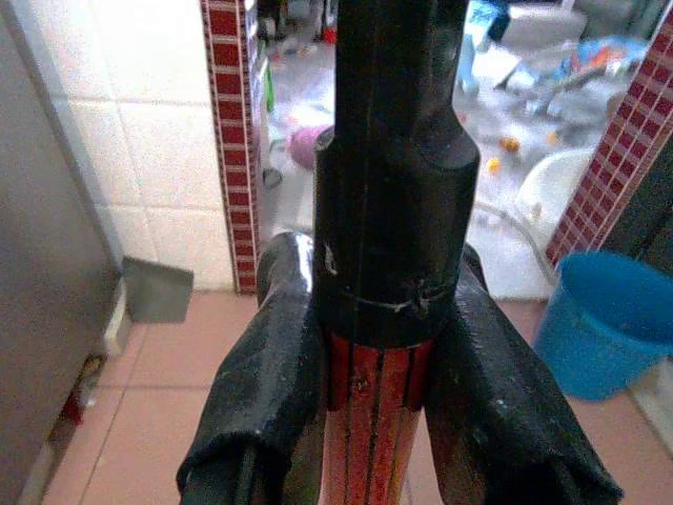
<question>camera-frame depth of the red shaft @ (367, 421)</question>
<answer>I'd estimate 8.0 cm.</answer>
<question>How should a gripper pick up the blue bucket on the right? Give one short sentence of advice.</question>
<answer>Grip it gently by the rim and keep it level in case there is something inside.</answer>
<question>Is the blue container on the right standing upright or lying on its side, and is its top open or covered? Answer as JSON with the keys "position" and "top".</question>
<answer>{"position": "upright", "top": "open"}</answer>
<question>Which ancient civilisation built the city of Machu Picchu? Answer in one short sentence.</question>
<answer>Machu Picchu was built by the Inca civilisation.</answer>
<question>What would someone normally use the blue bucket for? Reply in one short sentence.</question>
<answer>It is normally used for carrying or holding water or other things.</answer>
